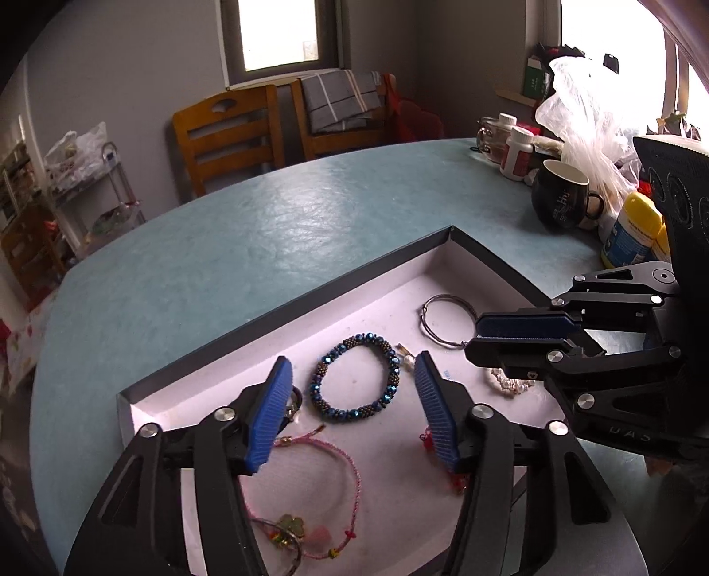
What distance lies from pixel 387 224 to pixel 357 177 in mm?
137

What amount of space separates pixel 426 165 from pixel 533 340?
39.8cm

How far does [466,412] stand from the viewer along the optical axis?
0.076 metres

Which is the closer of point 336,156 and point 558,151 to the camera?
point 558,151

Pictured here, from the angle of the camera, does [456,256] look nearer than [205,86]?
Yes

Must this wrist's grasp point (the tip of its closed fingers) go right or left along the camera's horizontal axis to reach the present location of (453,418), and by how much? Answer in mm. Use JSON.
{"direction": "right", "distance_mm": 31}

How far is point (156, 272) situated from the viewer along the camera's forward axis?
0.263 m

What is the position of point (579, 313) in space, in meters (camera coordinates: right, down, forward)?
(0.119, 0.011, 0.108)

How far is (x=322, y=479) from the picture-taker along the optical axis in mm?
129

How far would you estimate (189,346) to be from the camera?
19.6 centimetres

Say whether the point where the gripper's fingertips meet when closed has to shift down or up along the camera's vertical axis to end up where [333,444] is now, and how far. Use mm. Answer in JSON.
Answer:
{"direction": "down", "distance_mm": 55}

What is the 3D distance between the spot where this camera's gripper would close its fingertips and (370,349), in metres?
0.060

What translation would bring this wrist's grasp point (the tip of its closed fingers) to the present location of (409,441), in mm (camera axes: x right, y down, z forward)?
(33, 54, 13)

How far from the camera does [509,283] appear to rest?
191 millimetres

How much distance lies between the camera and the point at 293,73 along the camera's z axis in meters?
0.893

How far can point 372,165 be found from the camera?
0.419 meters

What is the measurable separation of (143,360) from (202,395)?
8.4cm

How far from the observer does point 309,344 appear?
19.4 cm

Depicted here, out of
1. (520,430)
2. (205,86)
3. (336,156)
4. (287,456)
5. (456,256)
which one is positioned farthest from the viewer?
(205,86)

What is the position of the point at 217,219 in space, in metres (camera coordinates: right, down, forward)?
(-0.187, -0.100, 0.328)

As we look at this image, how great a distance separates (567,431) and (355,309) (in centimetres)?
16.9

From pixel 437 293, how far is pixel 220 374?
18.0cm

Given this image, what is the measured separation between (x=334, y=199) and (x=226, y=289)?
0.600 feet

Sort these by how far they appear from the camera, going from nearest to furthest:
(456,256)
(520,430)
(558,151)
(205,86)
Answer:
(520,430) → (456,256) → (558,151) → (205,86)

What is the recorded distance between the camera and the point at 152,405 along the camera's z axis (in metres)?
0.142

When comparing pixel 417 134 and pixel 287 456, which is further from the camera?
pixel 417 134

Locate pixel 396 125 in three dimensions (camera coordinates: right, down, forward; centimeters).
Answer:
(16.8, -67.8, 94.7)
